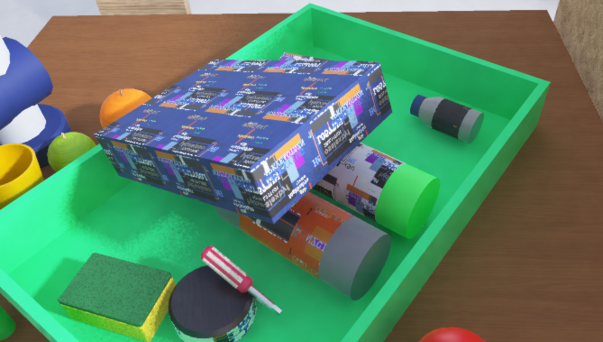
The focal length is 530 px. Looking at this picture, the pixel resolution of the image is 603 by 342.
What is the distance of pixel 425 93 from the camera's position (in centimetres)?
79.8

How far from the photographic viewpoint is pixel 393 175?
57.7 centimetres

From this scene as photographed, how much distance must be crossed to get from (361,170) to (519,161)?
24.1 centimetres

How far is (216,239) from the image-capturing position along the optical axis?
24.70 inches

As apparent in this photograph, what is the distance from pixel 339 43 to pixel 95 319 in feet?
1.82

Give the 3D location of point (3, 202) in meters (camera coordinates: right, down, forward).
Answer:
(-0.347, 0.037, 0.628)

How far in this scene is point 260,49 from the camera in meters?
0.80

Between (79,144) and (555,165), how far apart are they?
0.62 metres

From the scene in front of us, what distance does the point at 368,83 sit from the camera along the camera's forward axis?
517 millimetres

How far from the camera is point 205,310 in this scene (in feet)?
1.71

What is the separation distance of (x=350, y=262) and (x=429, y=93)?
38.3 cm

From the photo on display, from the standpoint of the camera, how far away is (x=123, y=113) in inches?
28.03

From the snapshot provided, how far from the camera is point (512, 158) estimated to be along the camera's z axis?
684mm

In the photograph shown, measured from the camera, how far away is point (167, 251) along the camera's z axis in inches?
24.43

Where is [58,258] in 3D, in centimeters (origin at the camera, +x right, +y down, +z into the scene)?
(-28.3, 10.2, 62.5)

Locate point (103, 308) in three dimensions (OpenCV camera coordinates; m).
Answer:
(-0.196, 0.136, 0.530)

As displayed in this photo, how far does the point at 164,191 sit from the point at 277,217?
0.28 meters
